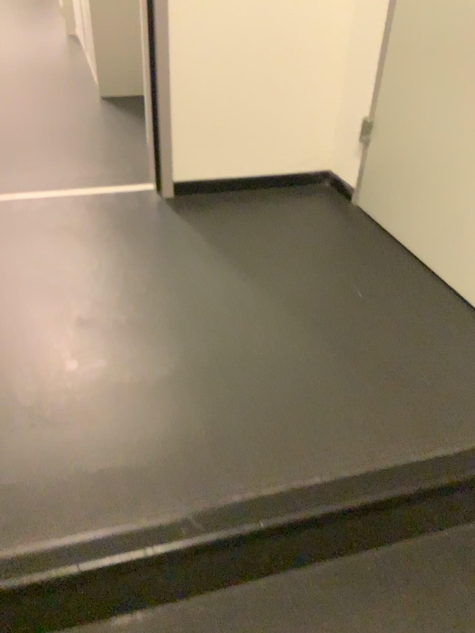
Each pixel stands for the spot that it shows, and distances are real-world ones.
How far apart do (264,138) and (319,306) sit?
749mm

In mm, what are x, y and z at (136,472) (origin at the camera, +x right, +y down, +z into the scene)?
(-167, 270, 882)

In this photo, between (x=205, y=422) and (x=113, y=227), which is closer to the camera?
(x=205, y=422)

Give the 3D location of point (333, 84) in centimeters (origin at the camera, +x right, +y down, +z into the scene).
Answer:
(32, -74, 174)

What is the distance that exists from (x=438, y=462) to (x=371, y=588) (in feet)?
0.81

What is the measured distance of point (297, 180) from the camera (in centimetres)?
190

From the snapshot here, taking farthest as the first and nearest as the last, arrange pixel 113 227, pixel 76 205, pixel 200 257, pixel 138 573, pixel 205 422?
pixel 76 205, pixel 113 227, pixel 200 257, pixel 205 422, pixel 138 573

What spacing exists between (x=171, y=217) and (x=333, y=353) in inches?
30.3

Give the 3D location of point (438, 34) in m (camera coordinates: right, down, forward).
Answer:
(0.49, -0.66, 1.28)

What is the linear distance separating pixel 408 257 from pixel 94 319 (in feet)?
2.92

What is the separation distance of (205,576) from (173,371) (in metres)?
0.39

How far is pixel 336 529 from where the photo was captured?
2.96ft

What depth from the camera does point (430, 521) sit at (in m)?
0.99

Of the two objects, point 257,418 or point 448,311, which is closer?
point 257,418

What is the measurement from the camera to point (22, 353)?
1.12 metres

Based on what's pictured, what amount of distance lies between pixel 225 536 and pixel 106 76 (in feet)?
8.75

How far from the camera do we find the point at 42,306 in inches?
49.3

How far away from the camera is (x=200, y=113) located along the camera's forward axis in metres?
1.67

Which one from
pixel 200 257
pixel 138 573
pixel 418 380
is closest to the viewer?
pixel 138 573

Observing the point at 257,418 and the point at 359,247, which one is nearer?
the point at 257,418

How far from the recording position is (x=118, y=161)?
2.06m

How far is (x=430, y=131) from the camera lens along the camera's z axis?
1.35 m

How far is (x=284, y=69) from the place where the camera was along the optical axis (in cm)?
167
